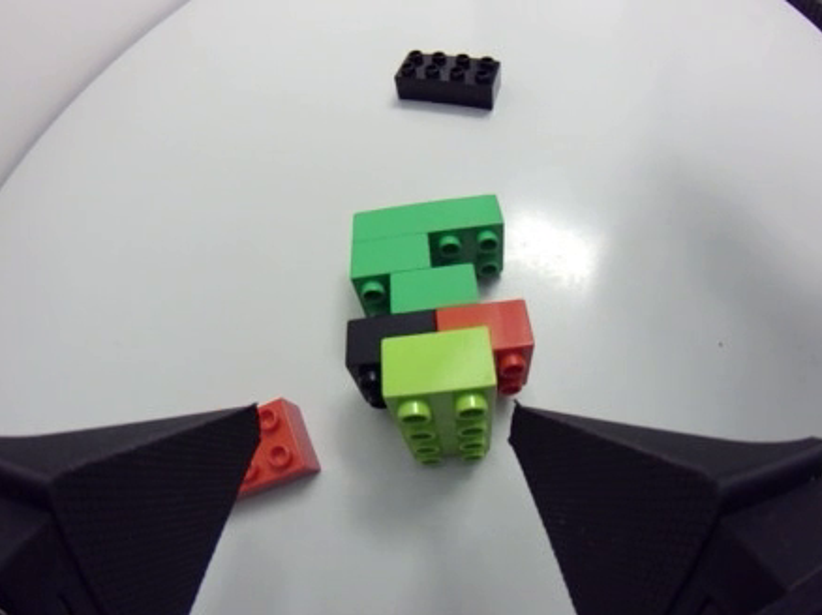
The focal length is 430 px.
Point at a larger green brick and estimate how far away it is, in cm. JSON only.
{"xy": [436, 364], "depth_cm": 11.7}
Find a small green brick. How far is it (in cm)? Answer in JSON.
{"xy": [441, 287], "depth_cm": 15.2}
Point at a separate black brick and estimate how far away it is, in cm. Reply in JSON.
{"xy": [436, 77], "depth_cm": 23.5}
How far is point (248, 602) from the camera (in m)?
0.151
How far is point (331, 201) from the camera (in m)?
0.232
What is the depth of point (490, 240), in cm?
17.2
